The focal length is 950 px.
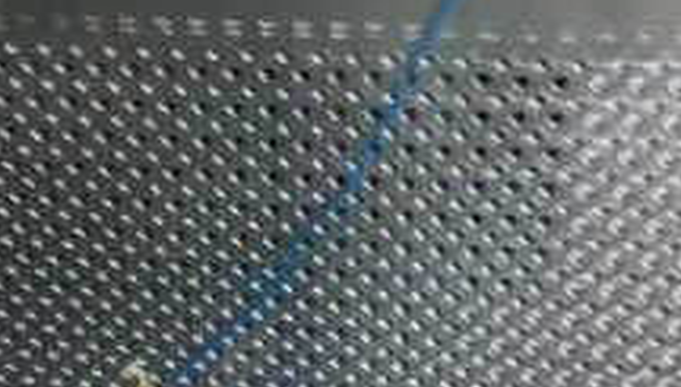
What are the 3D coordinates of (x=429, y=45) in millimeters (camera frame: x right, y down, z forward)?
(48, -79, 523)

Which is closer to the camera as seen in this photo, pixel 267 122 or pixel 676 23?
pixel 676 23

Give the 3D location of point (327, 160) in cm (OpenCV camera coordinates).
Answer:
(-0.7, -1.9, 55.2)

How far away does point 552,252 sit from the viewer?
0.546 m

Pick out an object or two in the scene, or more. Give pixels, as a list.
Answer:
- thin blue cable (365,163)

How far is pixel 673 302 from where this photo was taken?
1.786ft

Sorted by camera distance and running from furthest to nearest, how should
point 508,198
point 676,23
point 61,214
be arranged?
1. point 61,214
2. point 508,198
3. point 676,23

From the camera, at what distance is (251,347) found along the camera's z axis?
0.600 meters

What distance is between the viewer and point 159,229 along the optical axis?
0.584 m

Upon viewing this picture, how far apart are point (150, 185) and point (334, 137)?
117 millimetres

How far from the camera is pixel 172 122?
0.561 metres

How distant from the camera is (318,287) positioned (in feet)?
1.901

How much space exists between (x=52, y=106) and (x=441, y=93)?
0.228m

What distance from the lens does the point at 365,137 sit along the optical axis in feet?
1.786

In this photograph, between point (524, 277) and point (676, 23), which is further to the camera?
point (524, 277)

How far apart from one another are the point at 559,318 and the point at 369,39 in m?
0.196

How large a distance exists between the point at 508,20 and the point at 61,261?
0.310 metres

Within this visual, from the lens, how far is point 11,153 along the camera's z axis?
585 mm
